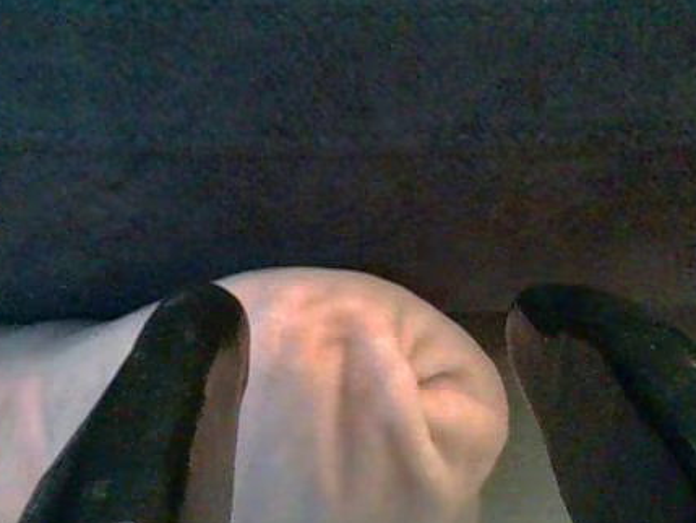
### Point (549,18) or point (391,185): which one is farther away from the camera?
Point (391,185)

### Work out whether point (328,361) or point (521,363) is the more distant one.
Point (328,361)

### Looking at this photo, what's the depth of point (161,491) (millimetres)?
56 mm

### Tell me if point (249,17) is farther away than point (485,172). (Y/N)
N

